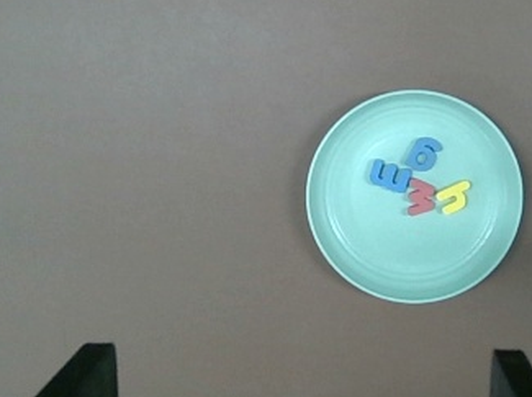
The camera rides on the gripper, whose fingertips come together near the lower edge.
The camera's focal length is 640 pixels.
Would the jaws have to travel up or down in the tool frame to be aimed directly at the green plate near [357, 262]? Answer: It's down.
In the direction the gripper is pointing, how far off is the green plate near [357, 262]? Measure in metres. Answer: Still 0.439 metres.
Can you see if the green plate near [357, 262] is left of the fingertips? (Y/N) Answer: N
